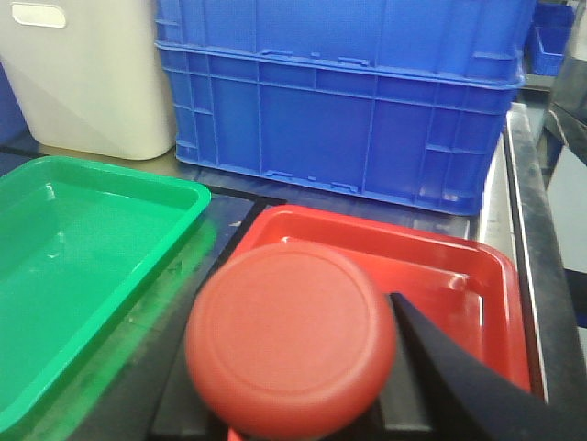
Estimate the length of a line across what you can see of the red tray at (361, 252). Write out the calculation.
True size ≈ 26.8 cm
Opposite edges: (267, 210), (522, 325)
Size in pixels = sqrt((522 - 267)^2 + (325 - 210)^2) = 280 px
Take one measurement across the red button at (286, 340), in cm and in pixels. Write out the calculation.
True size ≈ 3.8 cm
Opposite edges: (186, 340), (394, 340)
Size in pixels = 394 - 186 = 208 px
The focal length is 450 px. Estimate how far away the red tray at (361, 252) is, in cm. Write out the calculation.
Depth = focal length * true size / size in pixels = 450 * 26.8 / 280 = 43.1 cm
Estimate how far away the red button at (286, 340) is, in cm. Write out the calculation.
Depth = focal length * true size / size in pixels = 450 * 3.8 / 208 = 8.2 cm
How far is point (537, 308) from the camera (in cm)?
40.4
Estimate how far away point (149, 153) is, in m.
0.648
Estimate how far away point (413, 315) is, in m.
0.101
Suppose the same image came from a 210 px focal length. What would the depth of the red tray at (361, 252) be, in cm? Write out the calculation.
Depth = focal length * true size / size in pixels = 210 * 26.8 / 280 = 20.1 cm
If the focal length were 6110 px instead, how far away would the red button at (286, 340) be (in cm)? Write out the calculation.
Depth = focal length * true size / size in pixels = 6110 * 3.8 / 208 = 111.6 cm
